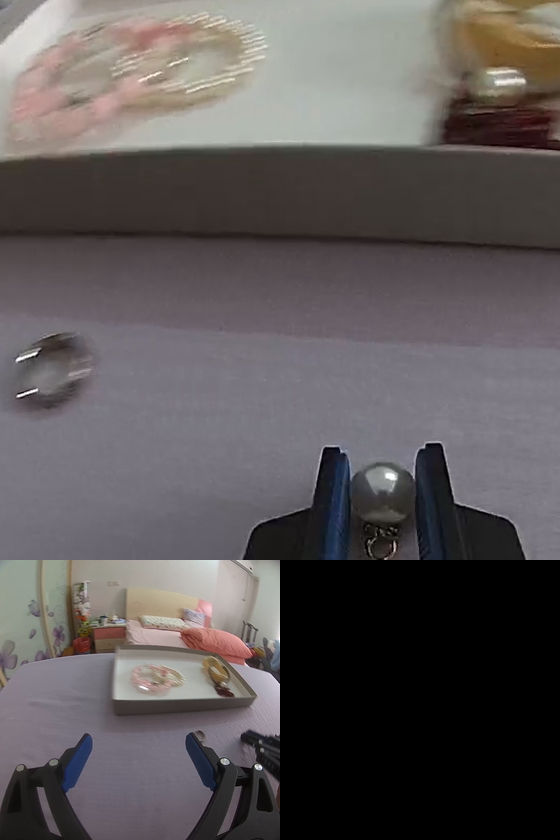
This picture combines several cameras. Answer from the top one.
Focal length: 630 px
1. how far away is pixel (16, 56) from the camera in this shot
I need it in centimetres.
Roughly 30.7 centimetres
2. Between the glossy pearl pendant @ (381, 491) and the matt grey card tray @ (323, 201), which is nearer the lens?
The glossy pearl pendant
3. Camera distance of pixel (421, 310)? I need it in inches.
Roughly 6.3 inches
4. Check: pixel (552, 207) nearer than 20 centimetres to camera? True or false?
True
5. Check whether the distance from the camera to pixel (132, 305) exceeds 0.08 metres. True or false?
True
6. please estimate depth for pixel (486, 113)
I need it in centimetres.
Roughly 19.2 centimetres
